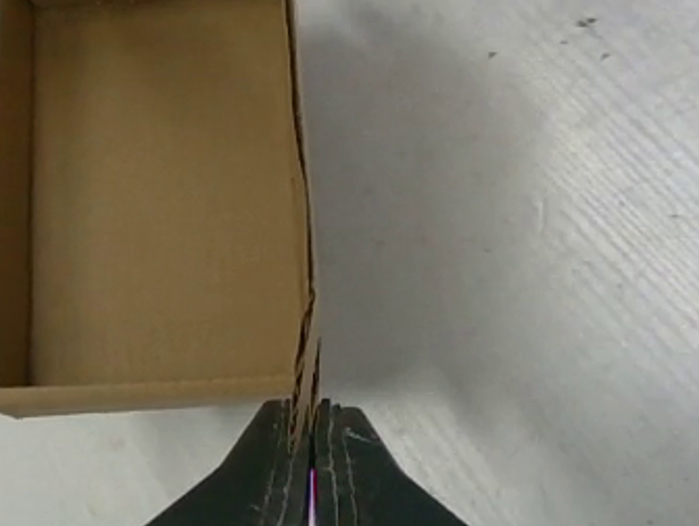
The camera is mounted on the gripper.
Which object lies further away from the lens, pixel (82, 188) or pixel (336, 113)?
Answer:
Pixel (336, 113)
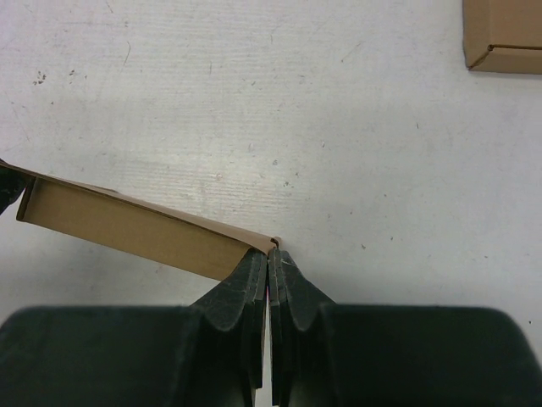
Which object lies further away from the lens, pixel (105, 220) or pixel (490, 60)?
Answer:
Pixel (490, 60)
